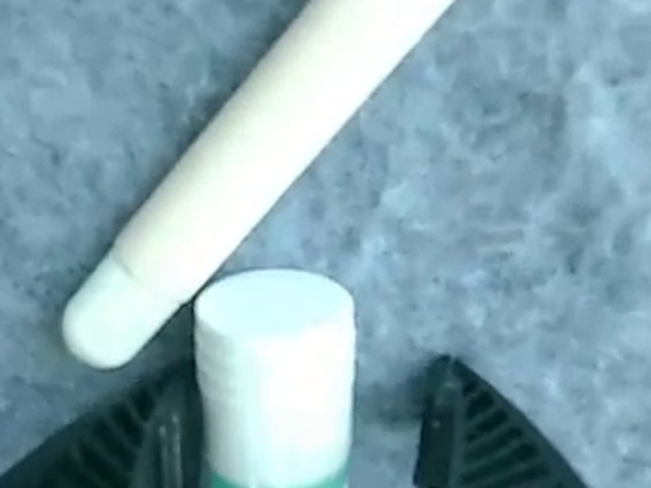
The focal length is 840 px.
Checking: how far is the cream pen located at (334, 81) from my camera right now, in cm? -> 9.5 cm
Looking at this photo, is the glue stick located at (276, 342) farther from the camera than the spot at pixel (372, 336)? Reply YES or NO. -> NO
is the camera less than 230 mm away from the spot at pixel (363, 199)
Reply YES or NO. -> YES
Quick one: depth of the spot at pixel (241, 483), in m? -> 0.107 m
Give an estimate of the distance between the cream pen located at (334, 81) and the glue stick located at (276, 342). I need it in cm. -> 3.0 cm
